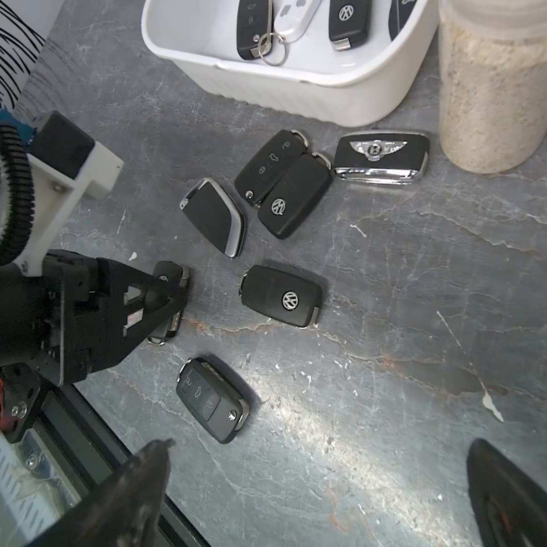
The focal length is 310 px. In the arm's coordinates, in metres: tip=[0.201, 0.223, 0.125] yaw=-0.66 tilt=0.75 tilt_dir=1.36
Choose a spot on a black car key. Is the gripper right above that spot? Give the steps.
Black car key: pixel (280, 295)
Spot straight below the gripper: (386, 389)
Error right in the image ~ -0.072 m
Error up in the image ~ 0.059 m
Image right, in the arm's axes = (cos(yaw), sin(yaw)) = (cos(-0.66), sin(-0.66)) = (0.790, -0.613)
Image up, in the arm's axes = (-sin(yaw), cos(yaw)) = (0.613, 0.790)
Move = error right * image right + error up * image up = -0.072 * (0.790, -0.613) + 0.059 * (0.613, 0.790) = (-0.021, 0.091) m
Target = tip + move = (0.201, 0.223) + (-0.021, 0.091) = (0.180, 0.314) m
Distance to move = sqrt((-0.021)**2 + 0.091**2) = 0.093 m
Lined up (within 0.02 m)? 0.093 >= 0.02, so no
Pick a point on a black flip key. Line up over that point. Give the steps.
Black flip key: pixel (353, 25)
Spot straight below the gripper: (386, 389)
Error right in the image ~ -0.014 m
Error up in the image ~ 0.258 m
Image right, in the arm's axes = (cos(yaw), sin(yaw)) = (cos(-0.66), sin(-0.66)) = (0.790, -0.613)
Image up, in the arm's axes = (-sin(yaw), cos(yaw)) = (0.613, 0.790)
Move = error right * image right + error up * image up = -0.014 * (0.790, -0.613) + 0.258 * (0.613, 0.790) = (0.147, 0.212) m
Target = tip + move = (0.201, 0.223) + (0.147, 0.212) = (0.348, 0.435) m
Distance to move = sqrt(0.147**2 + 0.212**2) = 0.258 m
Lined up to begin with (within 0.02 m)? 0.258 >= 0.02, so no
